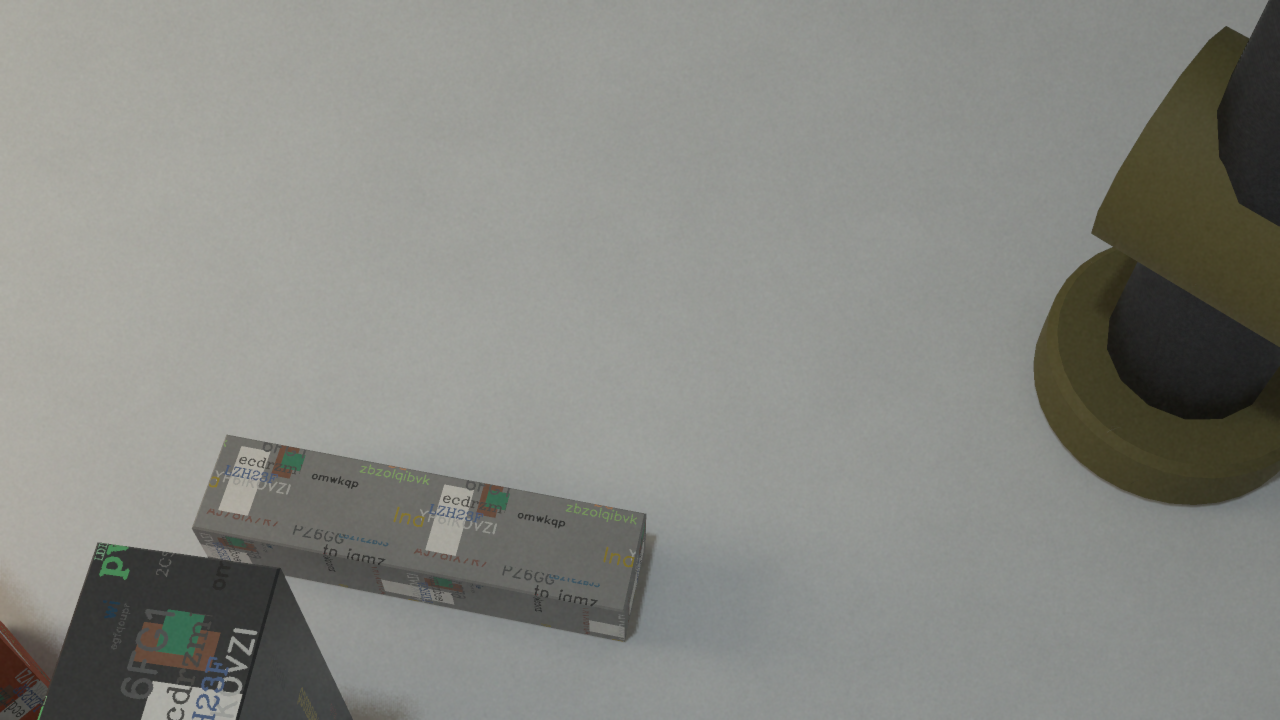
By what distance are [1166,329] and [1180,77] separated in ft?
0.382

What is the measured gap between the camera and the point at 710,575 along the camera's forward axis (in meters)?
0.704

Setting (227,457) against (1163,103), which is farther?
(227,457)

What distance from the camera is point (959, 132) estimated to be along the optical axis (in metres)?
0.824

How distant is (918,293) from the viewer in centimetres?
77.6

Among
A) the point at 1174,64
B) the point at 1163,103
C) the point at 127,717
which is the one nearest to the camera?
the point at 127,717

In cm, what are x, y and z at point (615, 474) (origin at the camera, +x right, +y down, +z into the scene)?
(-1.1, 5.1, 72.7)

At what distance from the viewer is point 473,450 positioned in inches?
28.85

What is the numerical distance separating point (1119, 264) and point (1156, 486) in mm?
105

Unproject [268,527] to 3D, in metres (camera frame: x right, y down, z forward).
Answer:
(-0.154, 0.069, 0.674)

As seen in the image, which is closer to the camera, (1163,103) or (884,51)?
(1163,103)

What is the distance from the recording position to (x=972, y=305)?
2.536 ft

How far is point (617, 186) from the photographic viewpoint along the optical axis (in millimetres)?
806

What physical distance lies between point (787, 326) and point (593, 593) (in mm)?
177

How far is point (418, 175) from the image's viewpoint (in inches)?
31.84

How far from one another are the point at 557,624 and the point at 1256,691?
11.57 inches

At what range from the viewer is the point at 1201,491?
70.6 centimetres
